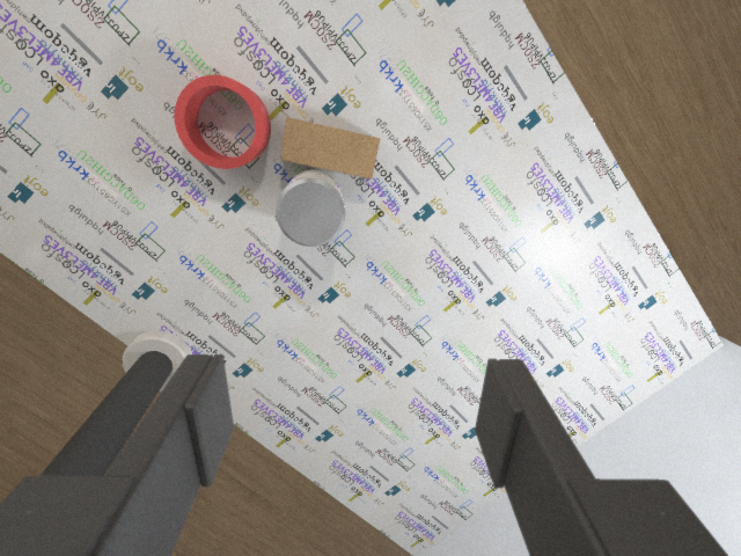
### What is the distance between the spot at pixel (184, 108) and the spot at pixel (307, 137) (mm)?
133

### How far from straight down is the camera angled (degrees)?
21

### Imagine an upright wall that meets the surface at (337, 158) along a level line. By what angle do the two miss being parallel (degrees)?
90

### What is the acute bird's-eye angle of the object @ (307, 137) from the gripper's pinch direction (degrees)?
10

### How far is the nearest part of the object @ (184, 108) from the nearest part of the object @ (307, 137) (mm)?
20

